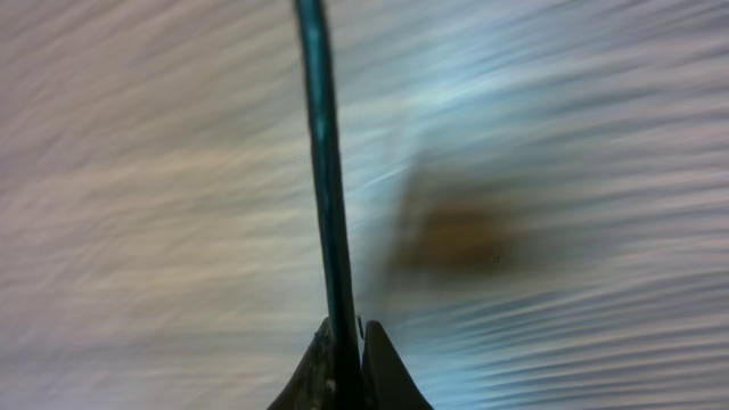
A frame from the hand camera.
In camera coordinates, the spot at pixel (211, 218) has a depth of 142 mm.
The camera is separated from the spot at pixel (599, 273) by 114 mm.
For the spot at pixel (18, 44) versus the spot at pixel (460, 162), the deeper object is the spot at pixel (18, 44).
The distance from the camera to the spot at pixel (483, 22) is 116 mm.
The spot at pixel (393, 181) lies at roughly 126 mm from the camera.
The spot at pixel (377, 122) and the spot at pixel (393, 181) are 21 mm apart.
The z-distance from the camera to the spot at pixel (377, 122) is 125 mm.
